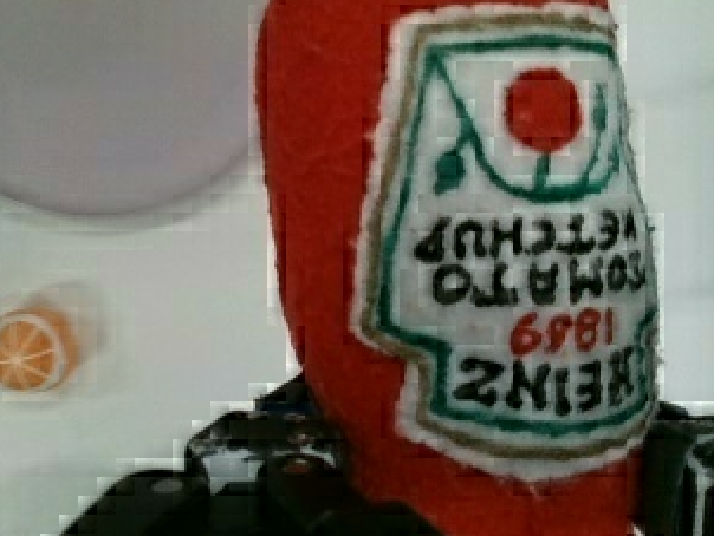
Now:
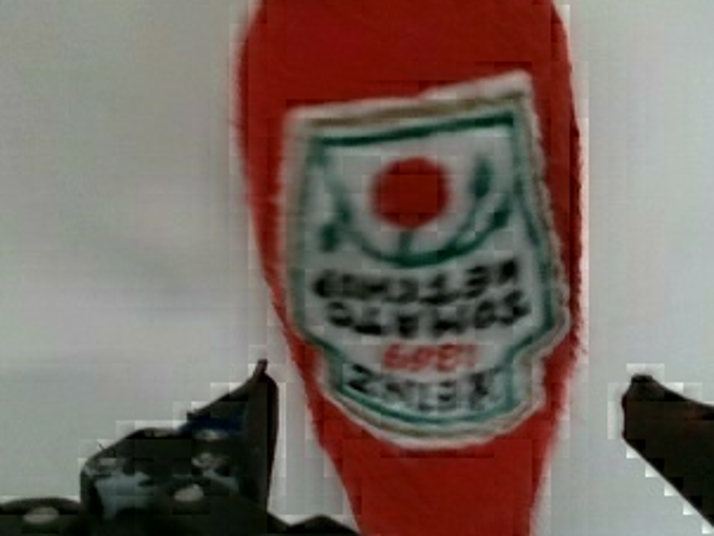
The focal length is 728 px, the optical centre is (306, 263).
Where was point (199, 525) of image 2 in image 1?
on the gripper
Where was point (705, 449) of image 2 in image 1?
on the gripper
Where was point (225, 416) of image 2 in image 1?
on the gripper
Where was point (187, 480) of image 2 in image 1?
on the gripper
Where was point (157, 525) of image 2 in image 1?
on the gripper
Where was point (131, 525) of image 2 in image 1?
on the gripper
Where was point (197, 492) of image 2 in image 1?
on the gripper
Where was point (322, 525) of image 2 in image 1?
on the gripper
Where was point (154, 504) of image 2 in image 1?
on the gripper
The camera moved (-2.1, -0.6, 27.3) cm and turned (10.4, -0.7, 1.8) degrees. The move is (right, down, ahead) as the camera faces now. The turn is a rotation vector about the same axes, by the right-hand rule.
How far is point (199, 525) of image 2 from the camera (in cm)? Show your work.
Match in image 1: it moves with the camera, so can't triangulate
Estimated depth ≈ 9.3 cm
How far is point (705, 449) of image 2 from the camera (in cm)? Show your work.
Match in image 1: it moves with the camera, so can't triangulate
Estimated depth ≈ 14.0 cm
